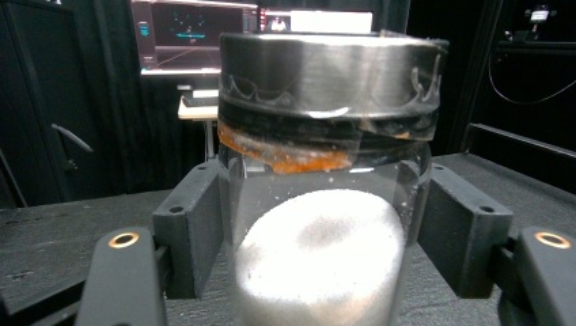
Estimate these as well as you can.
| camera-to-surface at (x=30, y=67) distance | 3.9 ft. |
| depth at the surface at (x=97, y=45) | 5.6 ft. |
| more distant: the surface at (x=184, y=174) or the surface at (x=182, y=84) | The surface at (x=184, y=174). |
| camera-to-surface at (x=72, y=189) distance | 4.6 ft. |
| depth reading for the surface at (x=166, y=140) | 6.6 ft. |
